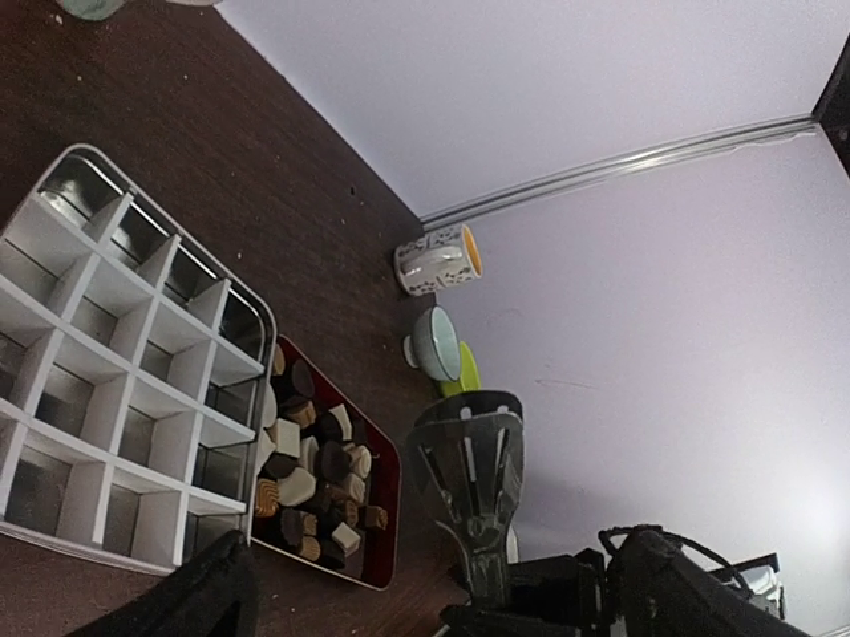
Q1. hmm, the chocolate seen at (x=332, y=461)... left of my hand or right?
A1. Left.

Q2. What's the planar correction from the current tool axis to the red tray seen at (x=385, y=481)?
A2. 6.1 centimeters to the left, then 26.1 centimeters down.

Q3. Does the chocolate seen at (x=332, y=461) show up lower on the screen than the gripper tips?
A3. No.

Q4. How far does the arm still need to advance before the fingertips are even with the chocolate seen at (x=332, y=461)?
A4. 21.7 centimeters.

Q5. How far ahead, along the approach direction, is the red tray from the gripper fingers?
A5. 30.3 centimeters.

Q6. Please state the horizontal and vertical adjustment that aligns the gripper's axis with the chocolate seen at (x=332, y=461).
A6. 9.1 centimeters to the left, then 15.9 centimeters down.

